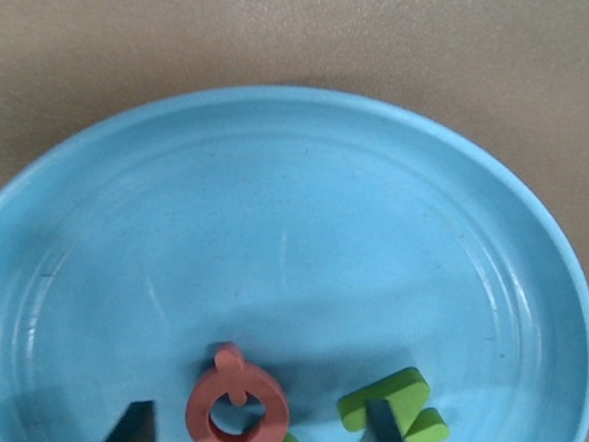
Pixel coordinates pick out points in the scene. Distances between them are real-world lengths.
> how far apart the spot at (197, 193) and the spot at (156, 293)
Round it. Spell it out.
Four centimetres
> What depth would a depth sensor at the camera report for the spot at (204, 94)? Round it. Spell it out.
Twelve centimetres
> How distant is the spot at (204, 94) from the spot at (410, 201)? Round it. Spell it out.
Seven centimetres
